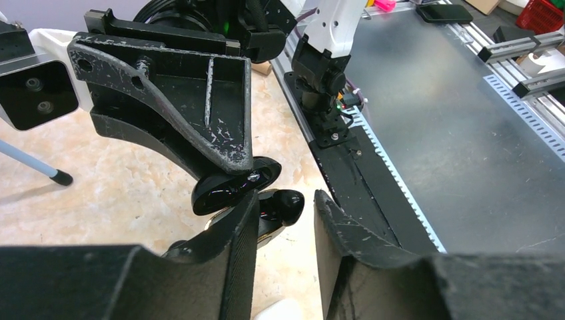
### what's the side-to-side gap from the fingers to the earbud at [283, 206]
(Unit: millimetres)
left by 2 mm

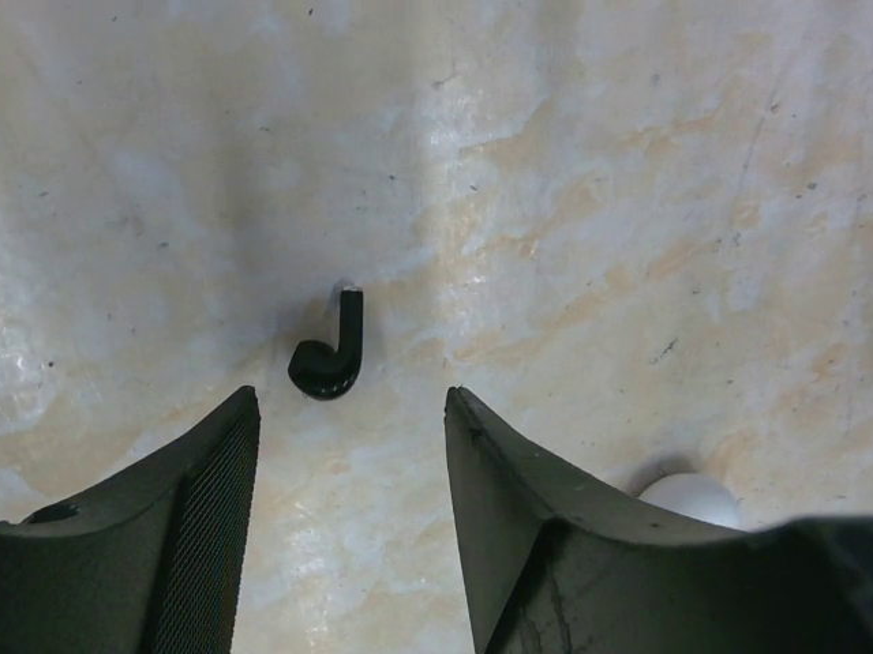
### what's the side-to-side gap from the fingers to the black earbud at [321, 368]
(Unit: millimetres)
left by 9 mm

